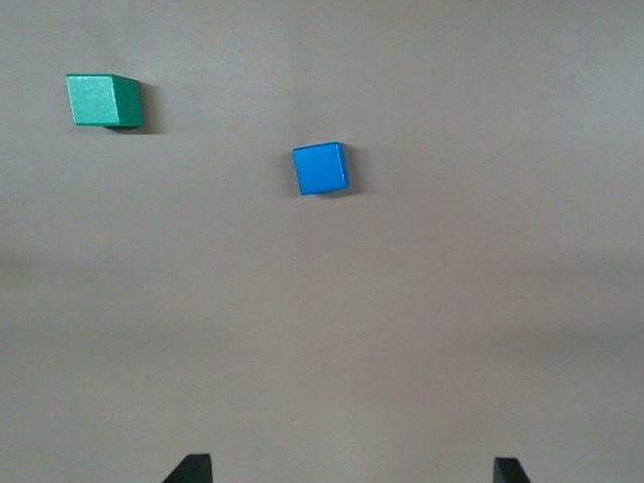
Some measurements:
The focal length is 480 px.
Prompt: Is the breadth of the blue cube at <319, 168> smaller than 5 in? True or false?
Response: True

